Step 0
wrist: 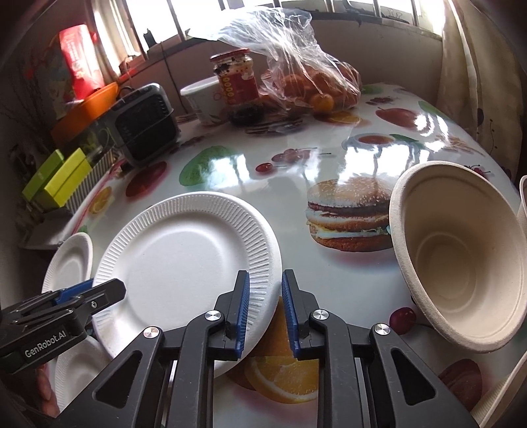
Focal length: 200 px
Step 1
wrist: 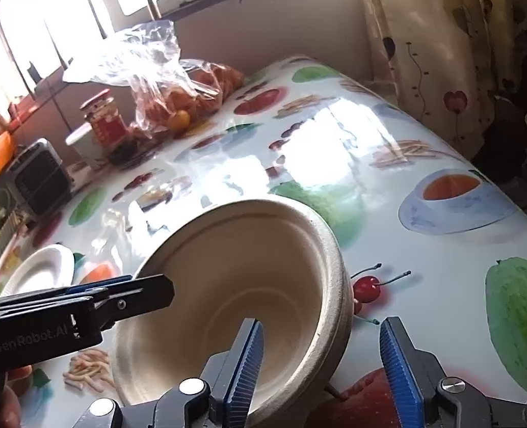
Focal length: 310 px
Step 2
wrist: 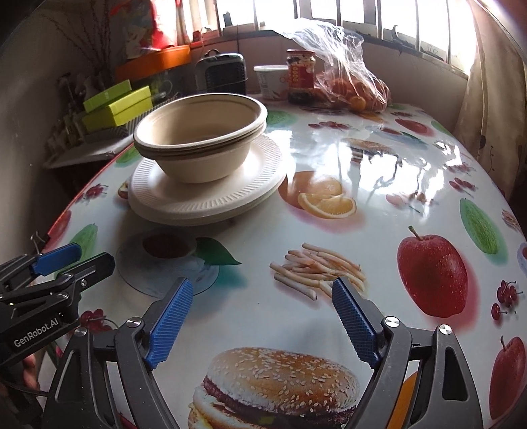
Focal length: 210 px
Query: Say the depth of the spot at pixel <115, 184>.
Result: 255 mm
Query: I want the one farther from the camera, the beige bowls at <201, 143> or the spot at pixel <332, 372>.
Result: the beige bowls at <201, 143>
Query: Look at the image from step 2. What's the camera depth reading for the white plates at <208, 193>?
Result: 186 mm
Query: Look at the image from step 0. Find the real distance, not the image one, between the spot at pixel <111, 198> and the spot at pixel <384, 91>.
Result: 613 mm
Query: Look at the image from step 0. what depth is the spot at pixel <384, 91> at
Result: 333 mm
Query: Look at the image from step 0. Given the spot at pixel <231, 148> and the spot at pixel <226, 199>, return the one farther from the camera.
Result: the spot at pixel <231, 148>
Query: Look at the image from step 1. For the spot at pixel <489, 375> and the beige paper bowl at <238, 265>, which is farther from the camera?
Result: the beige paper bowl at <238, 265>
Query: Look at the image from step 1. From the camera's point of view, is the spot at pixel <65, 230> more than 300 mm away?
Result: yep
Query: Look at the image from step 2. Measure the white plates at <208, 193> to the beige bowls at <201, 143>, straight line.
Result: 58 mm
